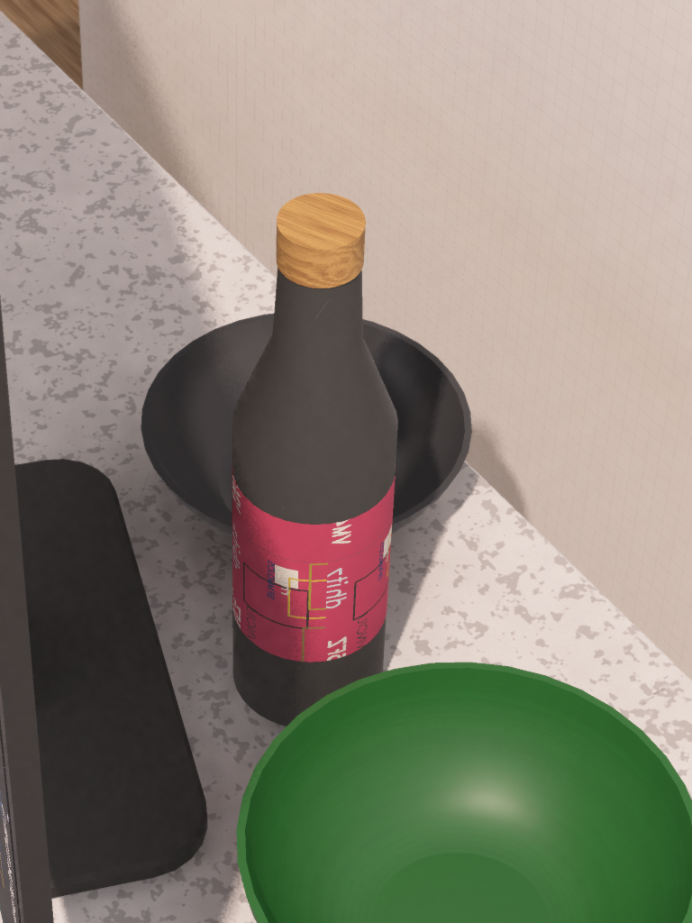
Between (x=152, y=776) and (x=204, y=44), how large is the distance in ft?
1.858

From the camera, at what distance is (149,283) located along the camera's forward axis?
3.906ft

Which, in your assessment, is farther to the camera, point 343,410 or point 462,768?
point 462,768

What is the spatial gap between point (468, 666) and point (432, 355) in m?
0.191

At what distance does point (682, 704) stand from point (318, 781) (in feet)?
0.530

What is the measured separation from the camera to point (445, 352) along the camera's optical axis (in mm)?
1329

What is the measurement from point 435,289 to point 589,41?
22.8 cm

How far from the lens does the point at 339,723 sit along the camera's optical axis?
3.116 ft

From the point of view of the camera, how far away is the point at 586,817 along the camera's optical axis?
953 mm

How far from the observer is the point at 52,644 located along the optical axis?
1.017 metres

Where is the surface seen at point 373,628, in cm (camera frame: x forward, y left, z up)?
(98.1, -1.1, -6.4)

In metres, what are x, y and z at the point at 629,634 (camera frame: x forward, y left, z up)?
(1.044, -0.115, -0.070)

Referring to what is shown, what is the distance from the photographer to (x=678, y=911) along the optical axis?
89.7cm

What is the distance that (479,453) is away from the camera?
1341 mm

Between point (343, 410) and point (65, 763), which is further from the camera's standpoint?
point (65, 763)

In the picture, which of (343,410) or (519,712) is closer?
(343,410)

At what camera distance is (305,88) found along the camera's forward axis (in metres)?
1.342
